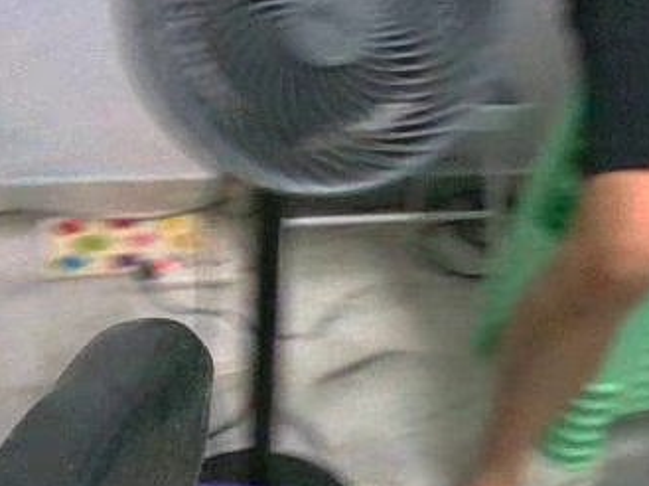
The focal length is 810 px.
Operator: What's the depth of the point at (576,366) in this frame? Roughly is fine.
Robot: 89 centimetres
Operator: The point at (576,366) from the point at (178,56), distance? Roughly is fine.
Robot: 57 centimetres
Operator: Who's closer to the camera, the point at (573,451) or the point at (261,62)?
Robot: The point at (261,62)
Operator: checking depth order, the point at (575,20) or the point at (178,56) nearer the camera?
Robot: The point at (178,56)
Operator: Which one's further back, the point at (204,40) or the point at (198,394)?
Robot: The point at (204,40)
